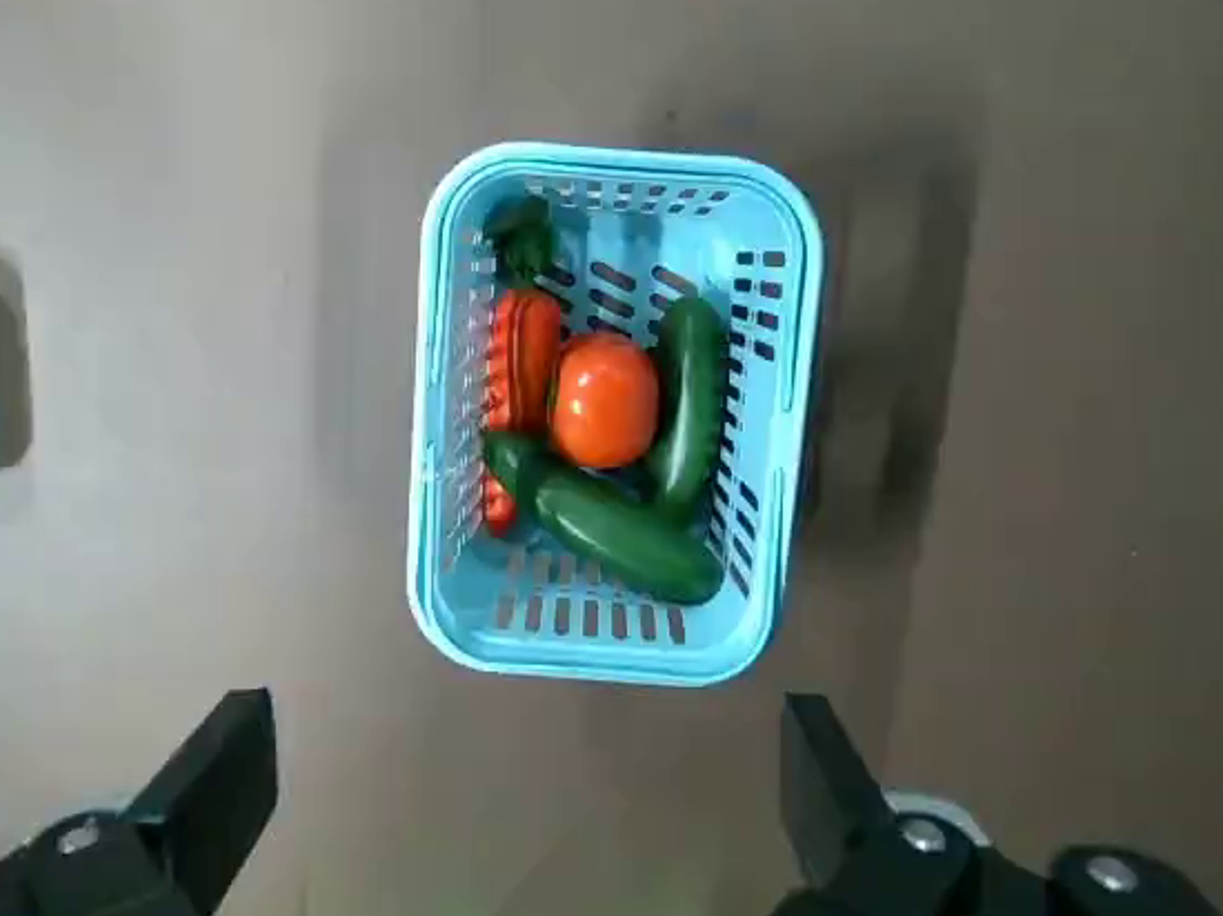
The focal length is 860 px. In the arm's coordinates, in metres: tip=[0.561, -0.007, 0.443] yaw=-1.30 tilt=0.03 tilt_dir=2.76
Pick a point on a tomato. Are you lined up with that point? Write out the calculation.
Tomato: pixel (605, 401)
Going straight down, the gripper lands at: (581, 404)
Offset right in the image ≈ 0.015 m
Offset up in the image ≈ 0.002 m
Image right, in the arm's axes = (cos(yaw), sin(yaw)) = (cos(-1.30), sin(-1.30)) = (0.267, -0.964)
Image up, in the arm's axes = (-sin(yaw), cos(yaw)) = (0.964, 0.267)
Move = offset right × image right + offset up × image up = 0.015 × (0.267, -0.964) + 0.002 × (0.964, 0.267) = (0.006, -0.014) m
Target = tip + move = (0.561, -0.007) + (0.006, -0.014) = (0.567, -0.021) m
Length of the move = √(0.006² + (-0.014)²) = 0.015 m
Lined up (within 0.02 m)? 0.015 < 0.02, so yes
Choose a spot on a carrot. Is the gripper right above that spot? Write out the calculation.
Carrot: pixel (516, 372)
Going straight down, the gripper lands at: (581, 404)
Offset right in the image ≈ -0.041 m
Offset up in the image ≈ 0.017 m
Image right, in the arm's axes = (cos(yaw), sin(yaw)) = (cos(-1.30), sin(-1.30)) = (0.267, -0.964)
Image up, in the arm's axes = (-sin(yaw), cos(yaw)) = (0.964, 0.267)
Move = offset right × image right + offset up × image up = -0.041 × (0.267, -0.964) + 0.017 × (0.964, 0.267) = (0.005, 0.044) m
Target = tip + move = (0.561, -0.007) + (0.005, 0.044) = (0.566, 0.037) m
Length of the move = √(0.005² + 0.044²) = 0.044 m
Lined up (within 0.02 m)? 0.044 ≥ 0.02, so no
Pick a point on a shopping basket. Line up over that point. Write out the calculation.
Shopping basket: pixel (450, 634)
Going straight down, the gripper lands at: (581, 404)
Offset right in the image ≈ -0.070 m
Offset up in the image ≈ -0.114 m
Image right, in the arm's axes = (cos(yaw), sin(yaw)) = (cos(-1.30), sin(-1.30)) = (0.267, -0.964)
Image up, in the arm's axes = (-sin(yaw), cos(yaw)) = (0.964, 0.267)
Move = offset right × image right + offset up × image up = -0.070 × (0.267, -0.964) + (-0.114) × (0.964, 0.267) = (-0.129, 0.037) m
Target = tip + move = (0.561, -0.007) + (-0.129, 0.037) = (0.432, 0.030) m
Length of the move = √((-0.129)² + 0.037²) = 0.134 m
Lined up to begin with (within 0.02 m)? 0.134 ≥ 0.02, so no
